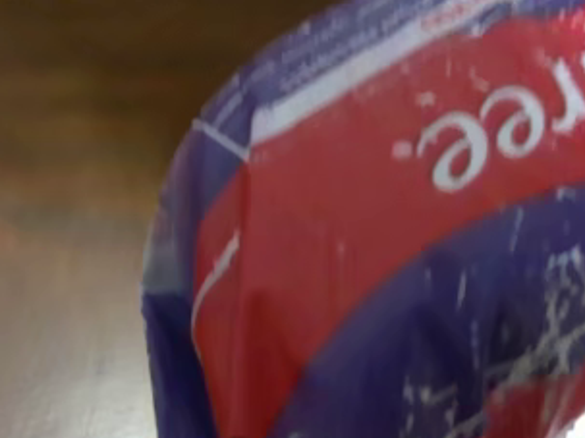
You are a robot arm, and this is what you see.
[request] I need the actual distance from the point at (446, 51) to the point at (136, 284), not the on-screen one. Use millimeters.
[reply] 132 millimeters.
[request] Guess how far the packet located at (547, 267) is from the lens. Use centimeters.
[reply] 6.4 centimeters.
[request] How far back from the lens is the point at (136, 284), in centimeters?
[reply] 18.4 centimeters.
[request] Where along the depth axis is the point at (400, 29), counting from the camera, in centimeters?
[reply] 8.0 centimeters.
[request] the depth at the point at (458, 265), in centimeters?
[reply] 6.4 centimeters.
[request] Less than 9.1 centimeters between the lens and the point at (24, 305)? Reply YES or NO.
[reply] NO.
